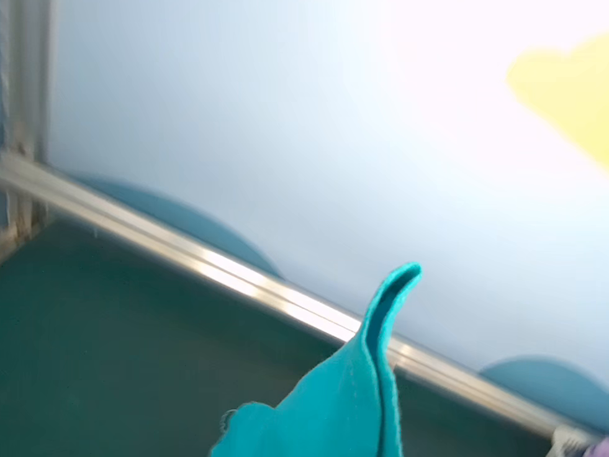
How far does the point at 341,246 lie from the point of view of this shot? 64.4 centimeters
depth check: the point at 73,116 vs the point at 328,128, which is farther the point at 73,116
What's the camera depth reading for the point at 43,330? 59.3 centimeters
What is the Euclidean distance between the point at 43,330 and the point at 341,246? 37.2 centimeters
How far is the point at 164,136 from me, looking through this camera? 63.6 centimeters
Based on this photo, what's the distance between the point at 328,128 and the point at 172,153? 23.4 centimeters
